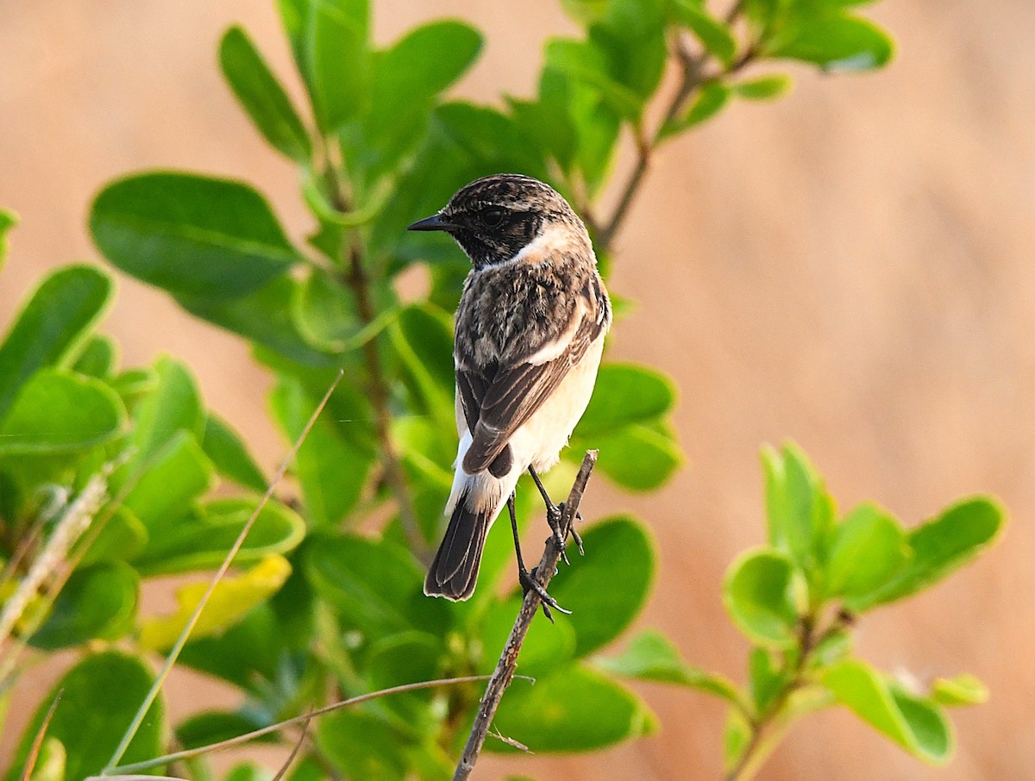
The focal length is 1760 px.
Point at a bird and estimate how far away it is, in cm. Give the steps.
Location: (513, 360)
Endpoints: (470, 596), (535, 180)
Size in the image = sqrt((535 - 470)^2 + (596 - 180)^2) = 421 px
Real size ≈ 9.7 cm
Distance from the camera = focal length * real size / size in the image = 1760 * 9.7 / 421 = 40.6 cm
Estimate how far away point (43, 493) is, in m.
0.584
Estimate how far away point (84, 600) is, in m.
0.579
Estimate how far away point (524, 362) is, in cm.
40.0
